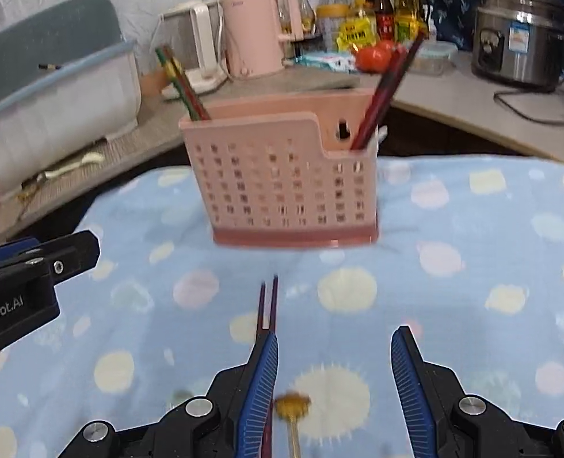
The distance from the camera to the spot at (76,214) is 55.1 centimetres.
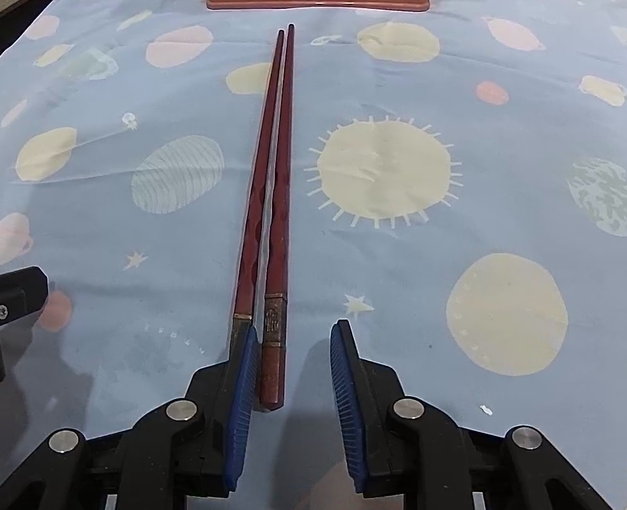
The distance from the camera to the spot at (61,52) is 26.6 centimetres.
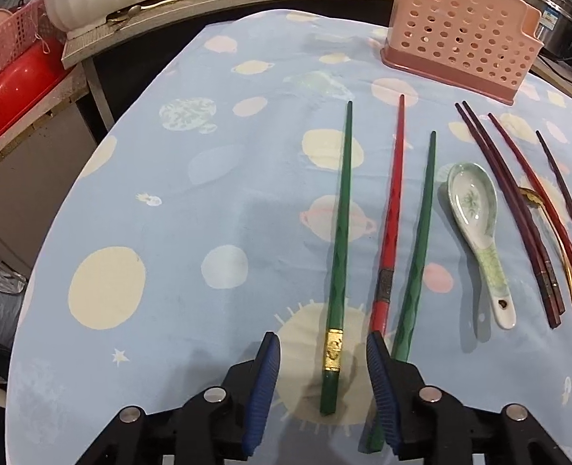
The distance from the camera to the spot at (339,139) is 21.2 centimetres.
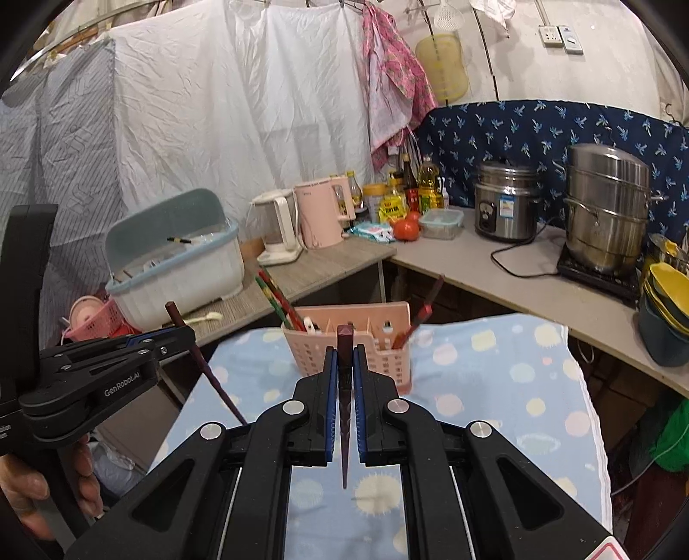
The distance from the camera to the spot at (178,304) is 60.3 centimetres.
